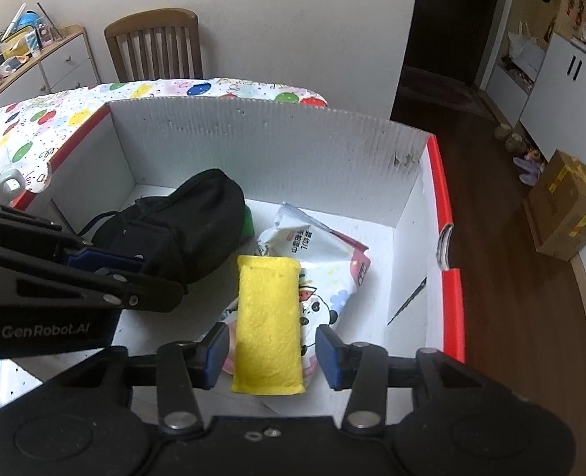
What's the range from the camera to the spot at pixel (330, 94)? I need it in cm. 114cm from the camera.
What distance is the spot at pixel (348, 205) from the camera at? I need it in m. The depth is 0.27m.
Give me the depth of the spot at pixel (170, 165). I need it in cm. The spot at pixel (170, 165) sits about 28cm away.
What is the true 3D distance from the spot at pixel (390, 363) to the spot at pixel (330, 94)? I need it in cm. Estimated: 122cm.
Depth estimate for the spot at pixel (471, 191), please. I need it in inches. Roughly 57in from the viewpoint.
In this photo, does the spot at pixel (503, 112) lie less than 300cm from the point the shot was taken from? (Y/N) Y
